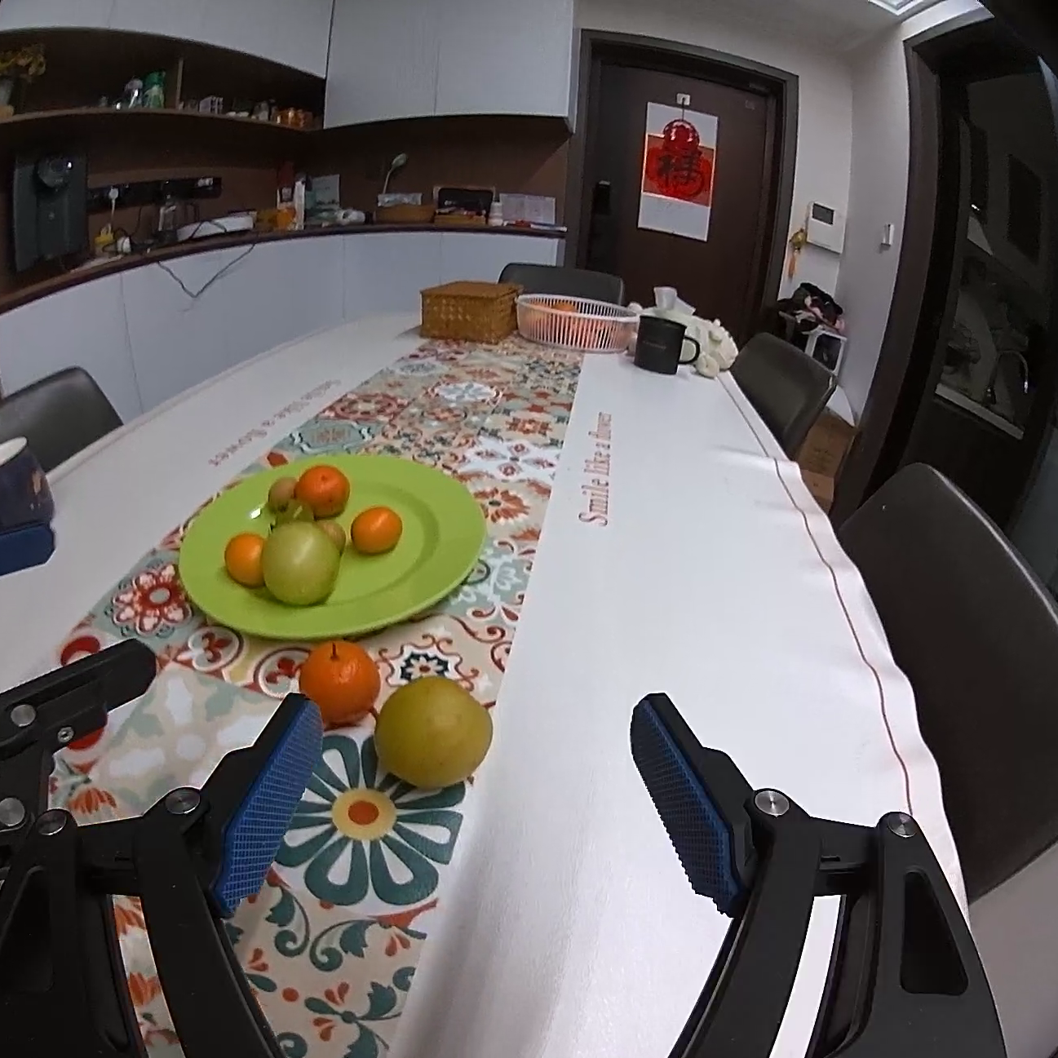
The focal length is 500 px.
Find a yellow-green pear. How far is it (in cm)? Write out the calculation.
Location: (433, 731)
Edge pixels: (380, 708), (484, 758)
Size in pixels = √((484 − 380)² + (758 − 708)²) = 115 px
Actual size ≈ 4.9 cm
Depth = focal length × actual size / size in pixels = 500 × 4.9 / 115 = 21.3 cm
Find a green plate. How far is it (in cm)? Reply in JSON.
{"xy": [437, 529], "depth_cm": 35.9}
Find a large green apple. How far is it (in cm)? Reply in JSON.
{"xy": [298, 562], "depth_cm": 27.6}
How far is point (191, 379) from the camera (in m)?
1.218
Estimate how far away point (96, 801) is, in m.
0.179
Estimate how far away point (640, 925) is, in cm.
16.2
